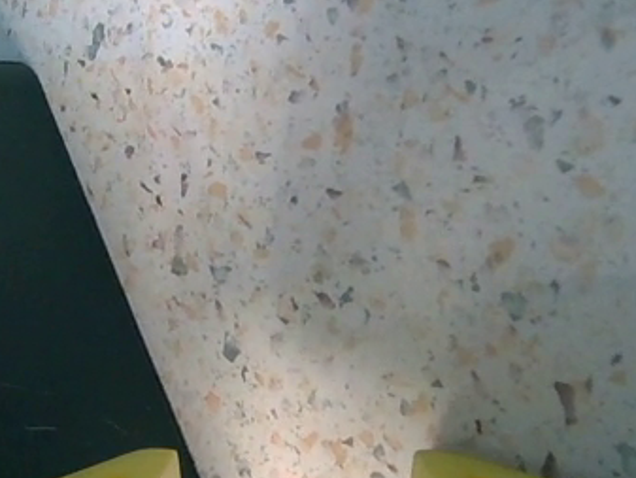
- How far are the point at 389,240 and the point at 282,239 from each other (inches)?
- 0.8 in
- Estimate depth: the point at 50,303. I need it in inches.
- 5.0 in
- Which is farther out, the point at 389,240 or the point at 263,458?
- the point at 263,458
- the depth at the point at 587,401 (inches)?
- 3.2 in
- I want to know how far the point at 419,144 is from the camera. I need it in inches.
- 3.6 in
- Depth of the point at 282,239 from the viewer (inches)?
- 4.3 in
- dist the point at 419,144 to the point at 263,458 (inches)?
- 2.3 in
